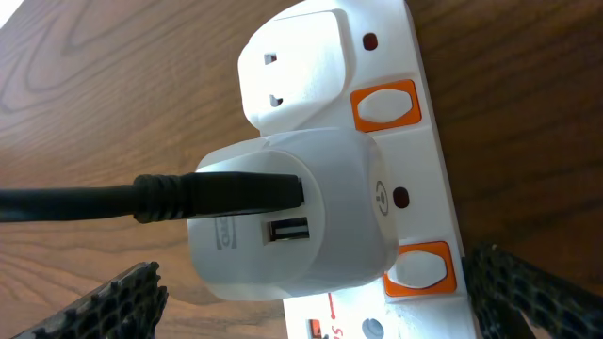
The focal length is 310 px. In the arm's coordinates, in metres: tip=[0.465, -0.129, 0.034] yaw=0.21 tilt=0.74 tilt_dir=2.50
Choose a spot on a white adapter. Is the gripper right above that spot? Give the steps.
White adapter: pixel (313, 249)
Where the gripper would land: (298, 280)
Gap right in the picture ≈ 0.013 m
Gap up in the picture ≈ 0.014 m
Picture right, in the arm's axes = (cos(yaw), sin(yaw)) = (cos(0.21), sin(0.21)) = (0.978, 0.208)
Picture up, in the arm's axes = (-sin(yaw), cos(yaw)) = (-0.208, 0.978)
Move = gap right × picture right + gap up × picture up = 0.013 × (0.978, 0.208) + 0.014 × (-0.208, 0.978) = (0.010, 0.016) m
Target = tip + move = (0.465, -0.129) + (0.010, 0.016) = (0.475, -0.113) m
Length of the move = √(0.010² + 0.016²) = 0.019 m
Lined up (within 0.02 m)? 0.019 < 0.02, so yes
